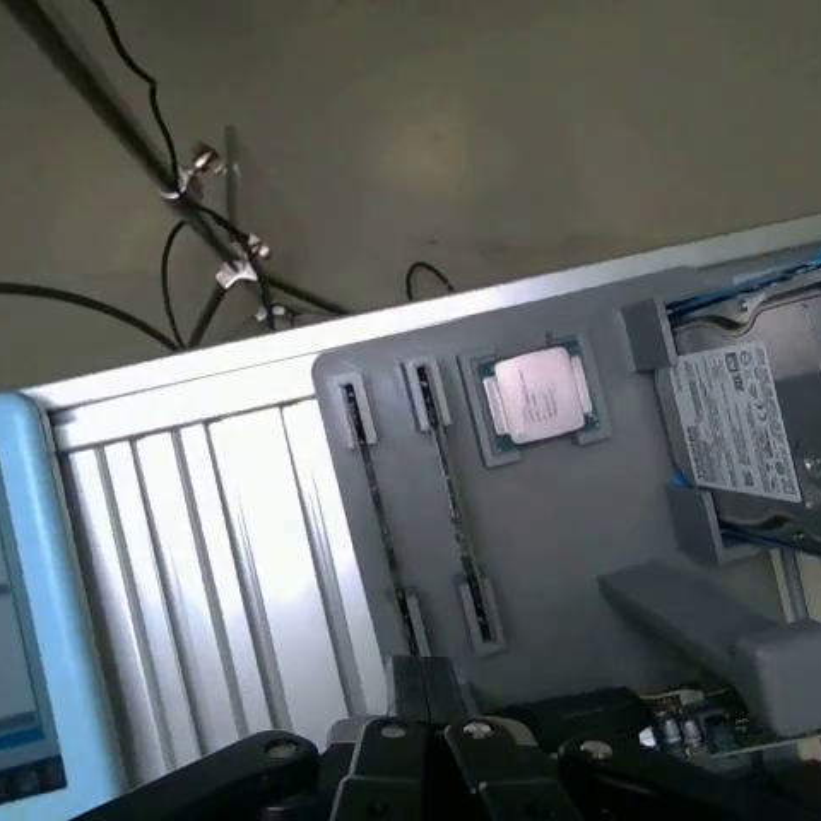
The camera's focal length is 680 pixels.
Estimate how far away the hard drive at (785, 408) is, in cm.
25.5
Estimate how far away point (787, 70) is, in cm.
123.3
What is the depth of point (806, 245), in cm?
35.0
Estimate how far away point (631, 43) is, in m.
1.230
